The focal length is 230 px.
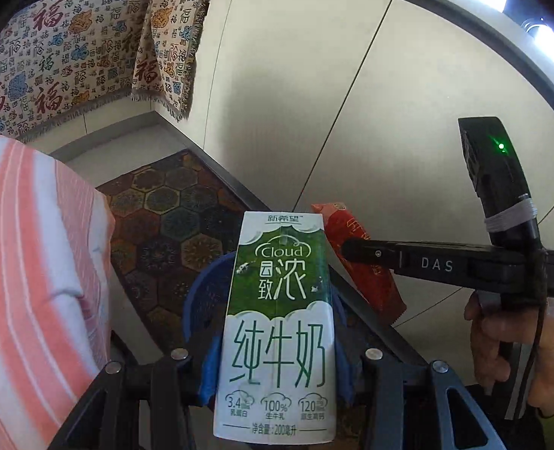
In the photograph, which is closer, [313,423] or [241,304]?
[313,423]

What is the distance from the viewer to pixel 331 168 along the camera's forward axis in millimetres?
466

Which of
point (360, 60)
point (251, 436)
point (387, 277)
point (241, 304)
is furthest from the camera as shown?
point (360, 60)

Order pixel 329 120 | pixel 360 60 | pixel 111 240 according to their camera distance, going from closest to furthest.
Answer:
pixel 360 60 → pixel 329 120 → pixel 111 240

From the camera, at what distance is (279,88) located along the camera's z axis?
0.453 meters

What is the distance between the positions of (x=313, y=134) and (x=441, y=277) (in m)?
0.425

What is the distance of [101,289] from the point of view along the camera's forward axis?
177 millimetres

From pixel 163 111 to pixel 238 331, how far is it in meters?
1.043

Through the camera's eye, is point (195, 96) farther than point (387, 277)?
Yes

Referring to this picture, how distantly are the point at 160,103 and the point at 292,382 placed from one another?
1075 mm

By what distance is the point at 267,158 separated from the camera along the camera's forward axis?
583 mm

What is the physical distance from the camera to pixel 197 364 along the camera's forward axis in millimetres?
74

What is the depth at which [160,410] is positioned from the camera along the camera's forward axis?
47mm

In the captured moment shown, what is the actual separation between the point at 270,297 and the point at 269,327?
0.051 ft

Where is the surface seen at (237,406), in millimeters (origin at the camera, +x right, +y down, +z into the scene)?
(-17, 76, 75)

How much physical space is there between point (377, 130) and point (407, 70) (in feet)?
0.422

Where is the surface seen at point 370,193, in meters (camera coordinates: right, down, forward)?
(0.181, -0.064, 0.427)

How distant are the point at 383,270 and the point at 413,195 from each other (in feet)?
0.892

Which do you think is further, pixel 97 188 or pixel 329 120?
pixel 97 188

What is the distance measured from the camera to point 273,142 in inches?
21.32

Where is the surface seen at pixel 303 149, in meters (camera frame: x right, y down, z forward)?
(0.058, -0.167, 0.493)

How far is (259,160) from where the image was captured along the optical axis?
607 mm

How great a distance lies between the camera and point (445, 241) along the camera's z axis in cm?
34.1
